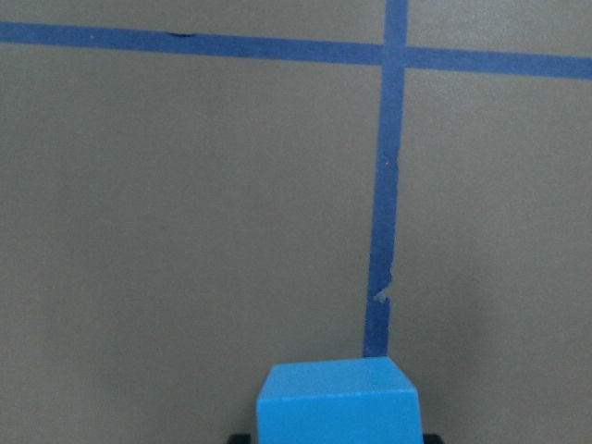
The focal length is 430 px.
the spot at pixel (92,39) camera depth: 196 millimeters
camera-to-spot at pixel (50,338) distance: 181 millimeters
camera depth of the spot at pixel (428,410): 174 millimeters
the spot at pixel (244,97) z distance from camera: 191 millimeters
the spot at pixel (140,88) observed depth: 193 millimeters
